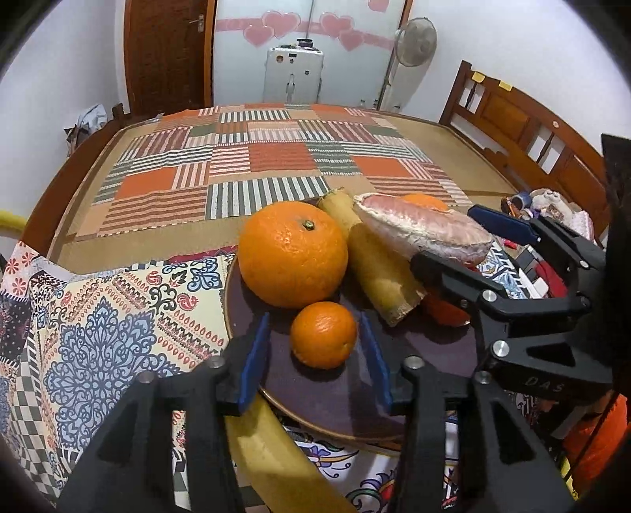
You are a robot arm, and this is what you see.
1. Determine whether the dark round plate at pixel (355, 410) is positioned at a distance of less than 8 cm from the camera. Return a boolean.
false
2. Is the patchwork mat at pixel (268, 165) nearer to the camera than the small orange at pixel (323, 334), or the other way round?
the small orange
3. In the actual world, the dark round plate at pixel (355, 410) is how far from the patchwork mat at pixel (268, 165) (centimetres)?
about 62 cm
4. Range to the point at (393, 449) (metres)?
about 0.11 m
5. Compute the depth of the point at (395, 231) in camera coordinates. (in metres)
about 0.13 m
